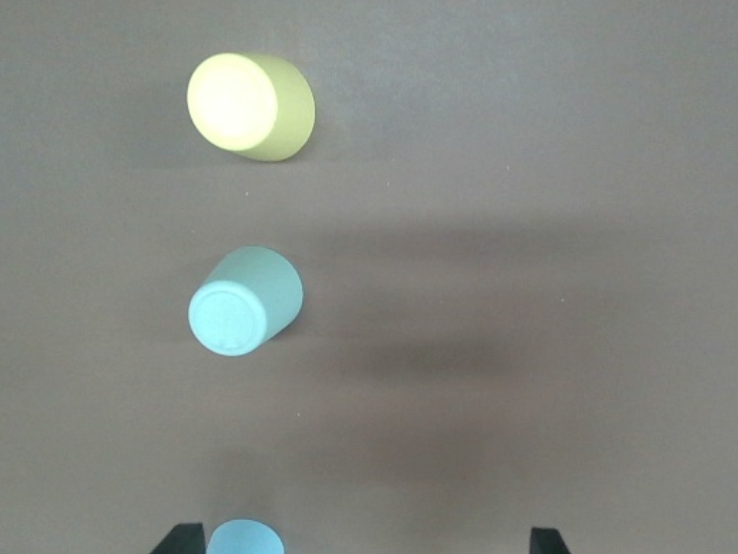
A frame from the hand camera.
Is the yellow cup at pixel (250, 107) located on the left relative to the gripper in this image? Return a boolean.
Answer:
True
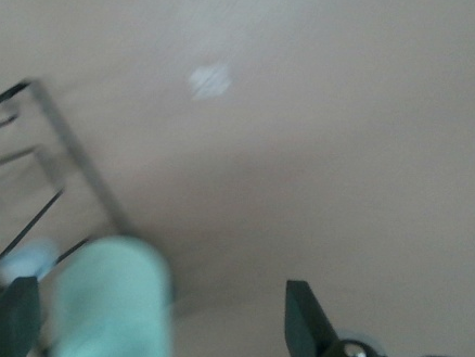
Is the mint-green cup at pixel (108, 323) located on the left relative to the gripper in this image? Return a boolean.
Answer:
True
